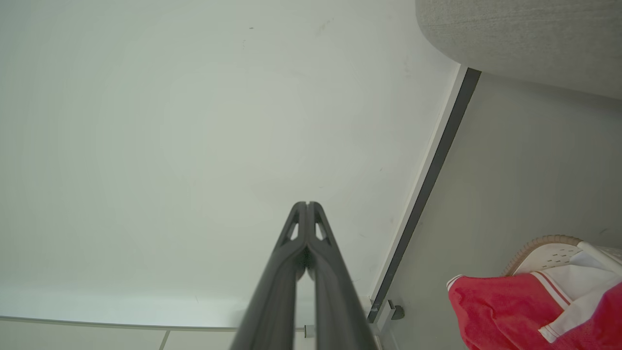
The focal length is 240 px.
Question: Pixel column 549, row 141: less than 39 inches from camera?
A) Yes B) No
Answer: A

Question: In terms of depth, which comes first from the camera: pixel column 349, row 109 or pixel column 235, row 317?
A) pixel column 349, row 109 B) pixel column 235, row 317
Answer: A

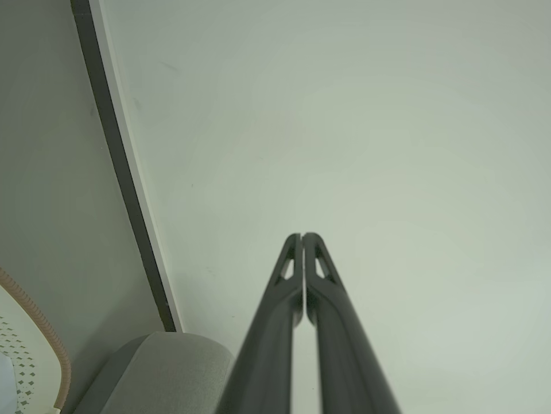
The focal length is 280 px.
Question: Pixel column 546, row 352: less than 20 inches from camera?
A) Yes B) No
Answer: B

Question: In terms of depth, which comes first from the camera: pixel column 4, row 372 or pixel column 144, row 187?
A) pixel column 4, row 372 B) pixel column 144, row 187
Answer: A

